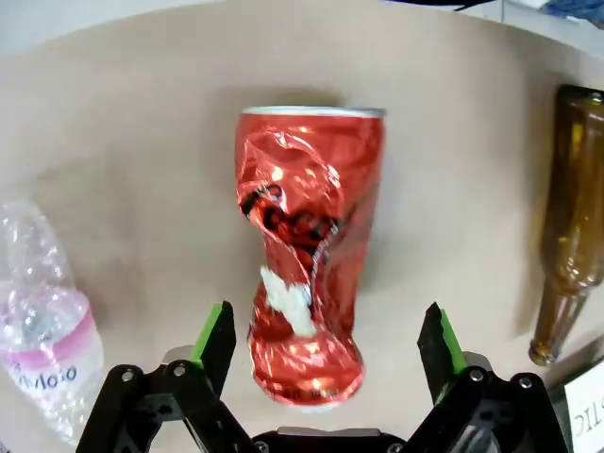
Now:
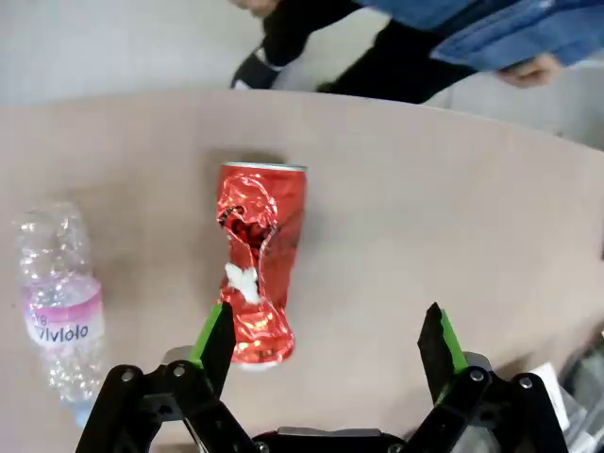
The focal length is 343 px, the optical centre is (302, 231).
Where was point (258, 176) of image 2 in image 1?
[304, 129]
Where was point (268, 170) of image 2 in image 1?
[322, 118]
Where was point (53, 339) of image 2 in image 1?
[34, 386]
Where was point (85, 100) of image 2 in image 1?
[39, 52]
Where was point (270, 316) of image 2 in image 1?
[329, 346]
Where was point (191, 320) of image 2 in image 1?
hidden
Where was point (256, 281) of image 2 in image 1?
[309, 305]
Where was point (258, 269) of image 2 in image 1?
[311, 286]
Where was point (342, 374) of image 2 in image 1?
[414, 380]
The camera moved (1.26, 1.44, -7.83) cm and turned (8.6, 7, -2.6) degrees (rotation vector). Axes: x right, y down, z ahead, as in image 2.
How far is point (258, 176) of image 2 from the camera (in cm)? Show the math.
Match in image 1: (304, 129)
Lens distortion: small
With the camera's turn undone = (304, 129) rotated by (-8.6, -7, 2.6) degrees = (266, 182)
Disparity in x = 266 - 258 = 8 px, too small to triangulate
Depth ≈ 17.9 cm
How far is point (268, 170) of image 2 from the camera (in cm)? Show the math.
Match in image 1: (322, 118)
Lens distortion: small
With the camera's turn undone = (322, 118) rotated by (-8.6, -7, 2.6) degrees = (284, 173)
Disparity in x = 284 - 268 = 16 px
Pixels from centre = 284 - 302 = -18 px
Depth = (focal length × move right - pixels from centre × move ahead) / disparity = (343 × 1.26 - (-18) × (-7.83)) / 16 = (432.18 - 140.94) / 16 = 291.24 / 16 = 18.2 cm
